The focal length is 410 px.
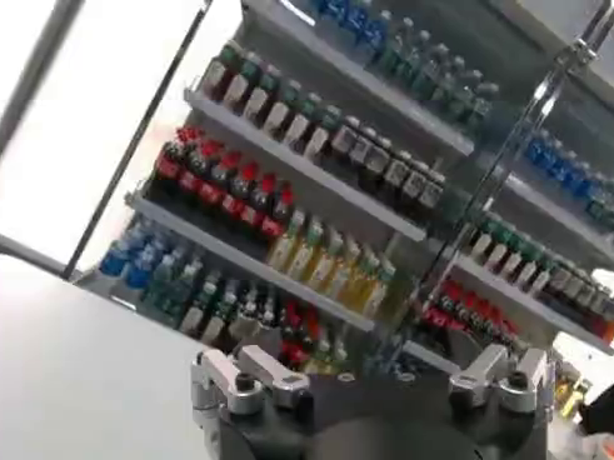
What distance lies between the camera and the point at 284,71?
5.032 feet

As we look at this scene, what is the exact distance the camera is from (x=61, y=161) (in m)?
1.840

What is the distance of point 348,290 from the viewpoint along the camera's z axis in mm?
1406

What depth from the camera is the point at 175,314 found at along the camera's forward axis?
1376 millimetres

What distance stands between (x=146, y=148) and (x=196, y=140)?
0.759 ft

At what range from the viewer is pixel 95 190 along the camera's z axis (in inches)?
73.28

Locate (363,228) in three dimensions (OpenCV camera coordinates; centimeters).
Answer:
(23.6, -0.7, 170.0)

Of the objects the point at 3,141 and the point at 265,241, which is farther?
the point at 3,141

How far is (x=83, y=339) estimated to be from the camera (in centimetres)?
48.3

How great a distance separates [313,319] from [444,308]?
476 mm

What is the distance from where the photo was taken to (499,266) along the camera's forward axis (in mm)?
1485

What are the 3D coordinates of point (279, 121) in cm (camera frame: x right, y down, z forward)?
(-8.3, -33.9, 131.3)

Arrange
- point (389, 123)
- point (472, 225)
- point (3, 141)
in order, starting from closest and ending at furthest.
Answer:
1. point (472, 225)
2. point (389, 123)
3. point (3, 141)

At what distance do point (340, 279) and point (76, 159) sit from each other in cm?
126.8

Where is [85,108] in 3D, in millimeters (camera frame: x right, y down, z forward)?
(-919, -509, 1809)

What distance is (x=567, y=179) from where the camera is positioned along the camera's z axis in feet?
4.798

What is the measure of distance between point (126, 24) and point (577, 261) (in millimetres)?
2214

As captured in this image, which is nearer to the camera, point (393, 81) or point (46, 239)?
point (393, 81)

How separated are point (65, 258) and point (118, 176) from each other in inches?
37.25

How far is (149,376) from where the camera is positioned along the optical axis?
481mm

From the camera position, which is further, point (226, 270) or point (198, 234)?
point (226, 270)

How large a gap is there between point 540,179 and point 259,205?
104.5cm

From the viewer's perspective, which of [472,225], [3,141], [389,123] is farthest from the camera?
[3,141]
